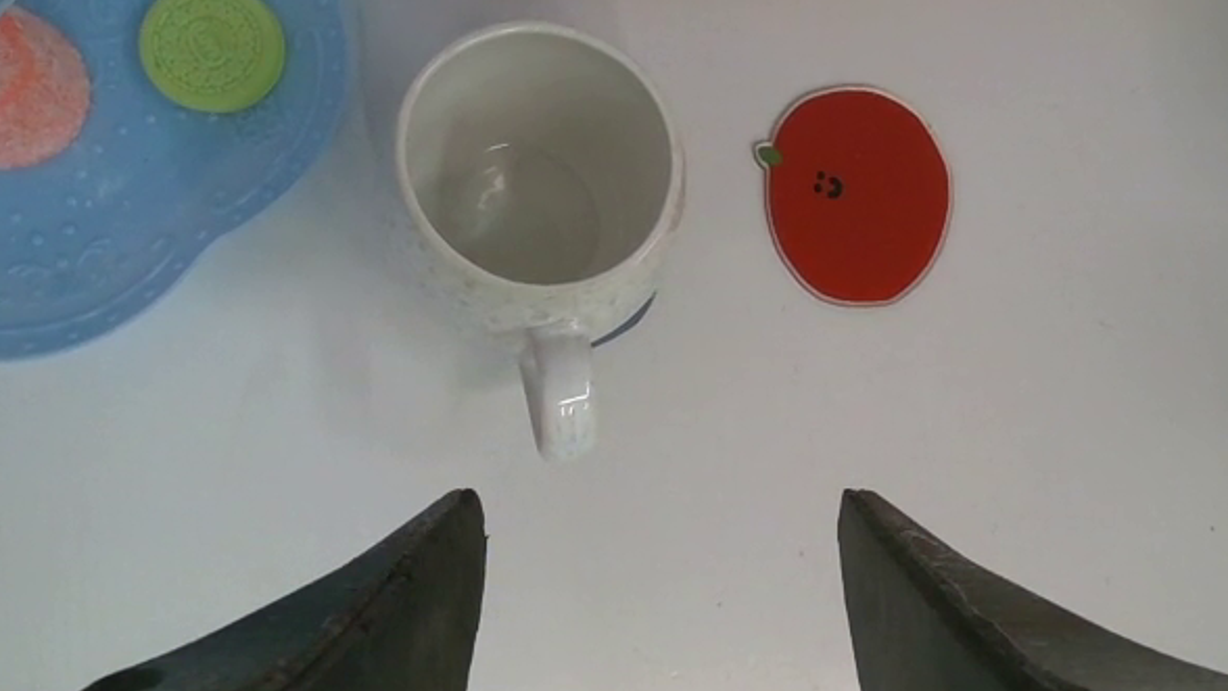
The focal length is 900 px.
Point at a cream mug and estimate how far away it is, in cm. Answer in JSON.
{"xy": [539, 155], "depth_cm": 32.3}
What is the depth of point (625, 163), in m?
0.288
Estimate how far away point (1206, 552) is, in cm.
38.8
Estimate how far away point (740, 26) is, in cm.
35.3
